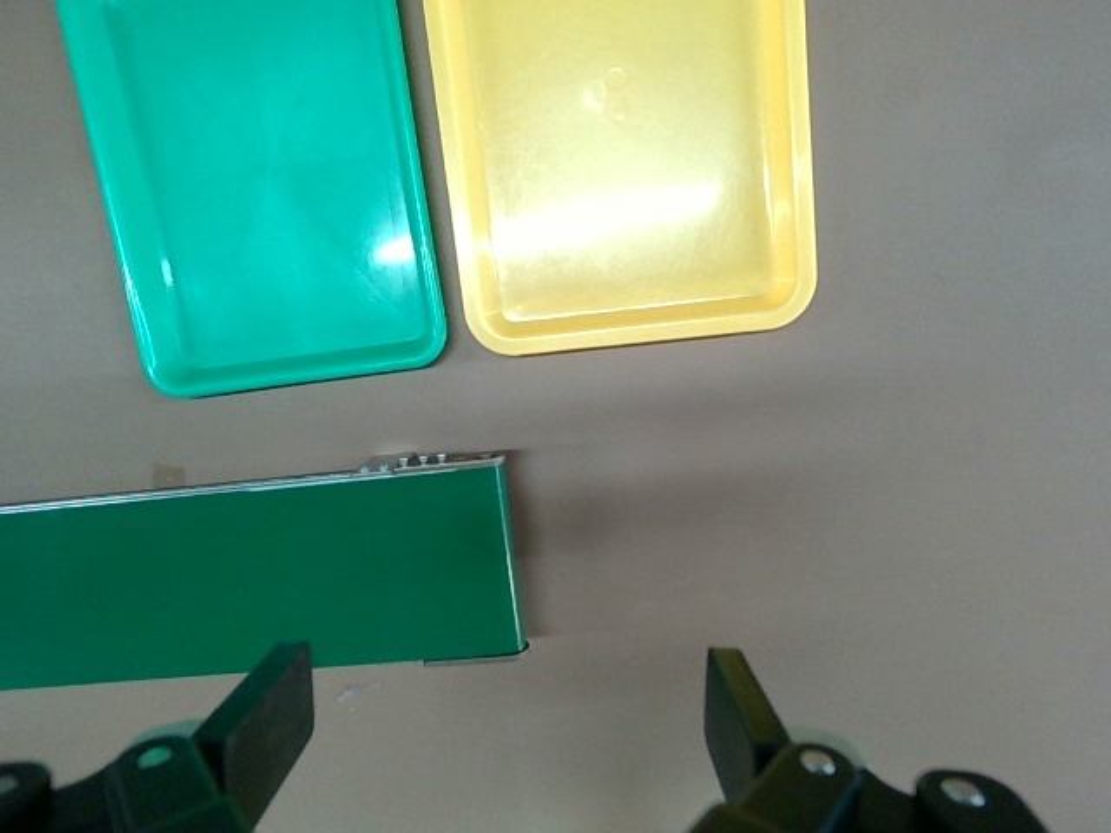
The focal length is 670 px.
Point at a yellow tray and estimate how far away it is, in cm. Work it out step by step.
Location: (615, 165)
Edges: (447, 179), (811, 163)
Apparent span = √((811 − 447)² + (179 − 163)²) = 364 px
Real span ≈ 26.6 cm
Distance from the camera = focal length × real span ÷ apparent span = 670 × 26.6 ÷ 364 = 49.0 cm
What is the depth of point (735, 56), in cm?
49.4
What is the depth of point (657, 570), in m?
0.572
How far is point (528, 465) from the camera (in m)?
0.562
